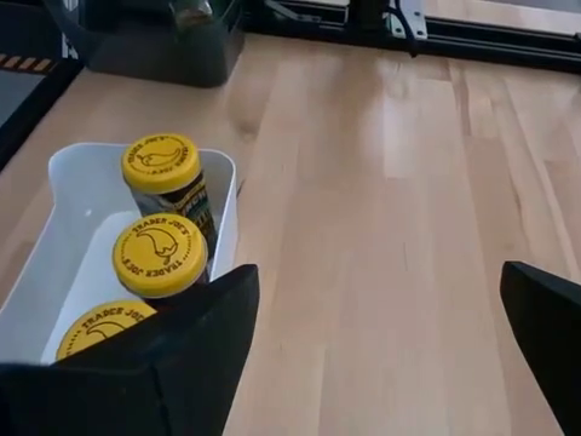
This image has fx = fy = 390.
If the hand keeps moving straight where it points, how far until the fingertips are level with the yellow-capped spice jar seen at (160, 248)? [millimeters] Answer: ~101 mm
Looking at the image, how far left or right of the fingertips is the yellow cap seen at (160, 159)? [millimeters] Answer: 126 mm to the left
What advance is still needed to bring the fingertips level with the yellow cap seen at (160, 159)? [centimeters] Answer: ~15.6 cm
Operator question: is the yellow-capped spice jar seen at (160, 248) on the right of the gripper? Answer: no
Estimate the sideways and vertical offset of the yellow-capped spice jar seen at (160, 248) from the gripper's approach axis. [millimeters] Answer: 108 mm to the left / 37 mm down
